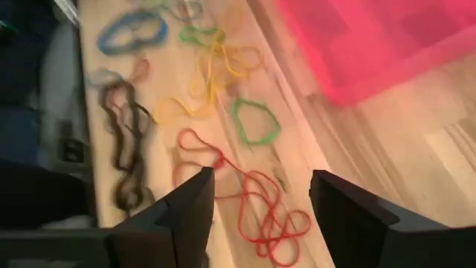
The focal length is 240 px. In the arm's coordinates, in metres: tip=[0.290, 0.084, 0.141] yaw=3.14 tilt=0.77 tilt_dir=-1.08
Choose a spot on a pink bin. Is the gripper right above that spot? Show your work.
Pink bin: at (374, 42)
Where the gripper would land: (316, 193)
Offset right in the image ≈ 0.073 m
Offset up in the image ≈ 0.154 m
Image right, in the arm's axes = (cos(yaw), sin(yaw)) = (cos(3.14), sin(3.14)) = (-1.000, 0.002)
Image up, in the arm's axes = (-sin(yaw), cos(yaw)) = (-0.002, -1.000)
Move = offset right · image right + offset up · image up = 0.073 · (-1.000, 0.002) + 0.154 · (-0.002, -1.000) = (-0.073, -0.154) m
New position = tip + move = (0.290, 0.084) + (-0.073, -0.154) = (0.217, -0.070) m
Length of the move = √((-0.073)² + (-0.154)²) = 0.170 m
Lined up (within 0.02 m)? 0.170 ≥ 0.02, so no
